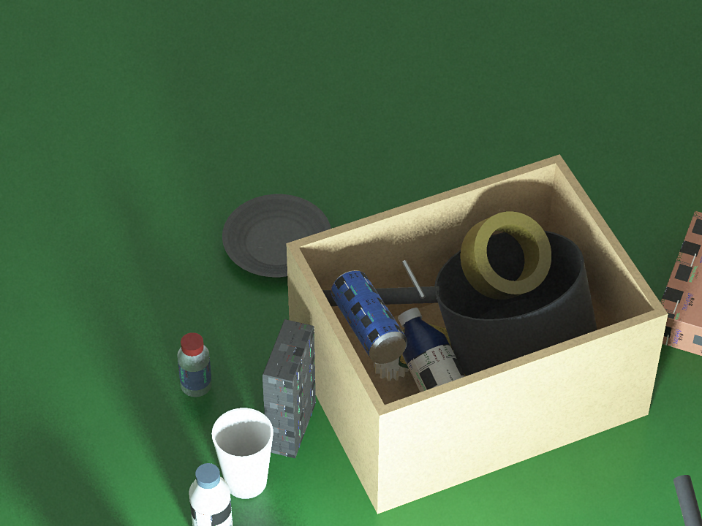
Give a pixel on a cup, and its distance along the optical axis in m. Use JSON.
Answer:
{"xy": [243, 450], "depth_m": 2.647}

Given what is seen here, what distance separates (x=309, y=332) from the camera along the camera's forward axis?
2595 millimetres

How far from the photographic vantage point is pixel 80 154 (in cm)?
302.8

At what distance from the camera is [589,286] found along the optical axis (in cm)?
274.5

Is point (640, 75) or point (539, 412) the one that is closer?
point (539, 412)

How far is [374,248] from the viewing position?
2.692 meters

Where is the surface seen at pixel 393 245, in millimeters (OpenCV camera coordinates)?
(57, -24, 2705)

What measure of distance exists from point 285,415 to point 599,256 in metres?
0.469

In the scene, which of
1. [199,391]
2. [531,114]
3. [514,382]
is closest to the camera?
[514,382]

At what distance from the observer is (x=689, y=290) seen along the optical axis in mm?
2785

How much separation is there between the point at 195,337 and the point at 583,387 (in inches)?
20.40

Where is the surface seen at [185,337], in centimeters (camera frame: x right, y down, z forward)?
(-22.1, 9.9, 268.6)

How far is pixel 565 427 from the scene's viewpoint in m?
2.657

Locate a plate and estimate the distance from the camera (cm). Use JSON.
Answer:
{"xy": [270, 231], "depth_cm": 292.5}

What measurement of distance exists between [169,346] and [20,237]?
303 mm

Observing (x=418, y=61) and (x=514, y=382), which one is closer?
(x=514, y=382)

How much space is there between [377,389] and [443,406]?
0.261 meters

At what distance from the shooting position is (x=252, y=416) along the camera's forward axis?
2.597m

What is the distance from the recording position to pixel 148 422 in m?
2.714
